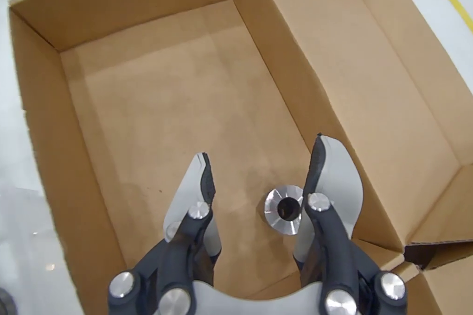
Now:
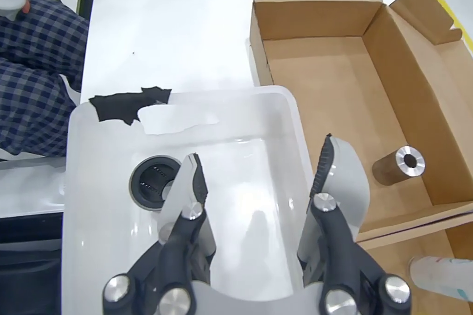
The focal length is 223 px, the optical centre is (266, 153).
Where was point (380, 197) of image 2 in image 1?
[274, 246]
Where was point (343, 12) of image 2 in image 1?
out of view
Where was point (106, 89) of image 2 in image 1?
out of view
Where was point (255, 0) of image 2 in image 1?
[11, 2]
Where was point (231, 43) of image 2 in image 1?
hidden
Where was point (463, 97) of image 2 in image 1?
[397, 54]
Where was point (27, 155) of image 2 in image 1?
out of view
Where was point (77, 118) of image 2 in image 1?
out of view
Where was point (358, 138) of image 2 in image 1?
[236, 165]
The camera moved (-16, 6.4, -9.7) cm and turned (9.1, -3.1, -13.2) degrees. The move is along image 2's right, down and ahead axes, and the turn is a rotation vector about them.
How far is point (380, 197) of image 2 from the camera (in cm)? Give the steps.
Match in image 1: (274, 246)
Lens distortion: small
Without the rotation = (274, 246) rotated by (-9.1, 3.1, 13.2) degrees = (260, 291)
Disparity in x = 260 - 380 = -120 px
Pixels from centre = 260 - 266 = -6 px
Depth = (focal length * move right - pixels from centre * move ahead) / disparity = (223 * (-16) - (-6) * (-9.7)) / (-120) = (-3568 - 58.2) / (-120) = -3626.2 / (-120) = 30.2 cm
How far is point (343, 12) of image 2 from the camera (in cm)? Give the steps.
Match in image 1: out of view, so can't triangulate
Depth by eye: about 33.8 cm
